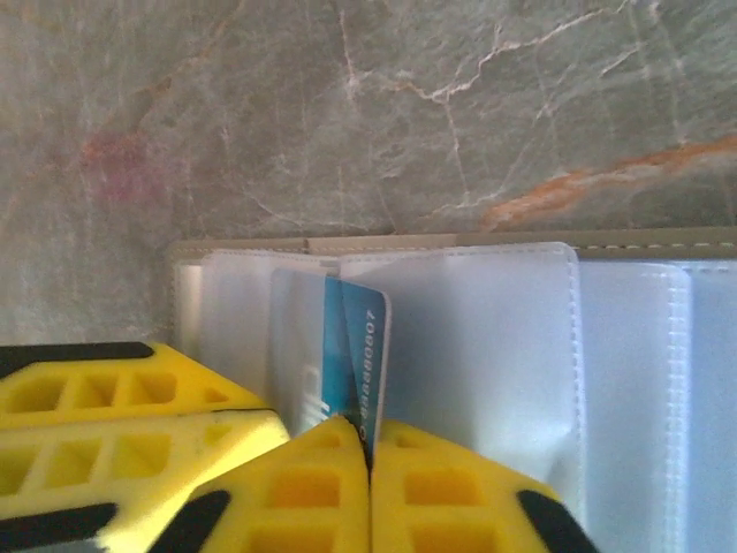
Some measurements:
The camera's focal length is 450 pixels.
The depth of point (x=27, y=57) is 23.7 cm.
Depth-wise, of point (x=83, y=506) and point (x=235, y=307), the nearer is point (x=83, y=506).
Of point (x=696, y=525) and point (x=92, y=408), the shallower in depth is point (x=696, y=525).
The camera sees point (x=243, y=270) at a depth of 12.9 cm.
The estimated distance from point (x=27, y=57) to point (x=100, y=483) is 25.5 cm.
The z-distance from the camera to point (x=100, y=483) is 8.3 cm.
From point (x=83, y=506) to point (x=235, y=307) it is 6.2 cm.
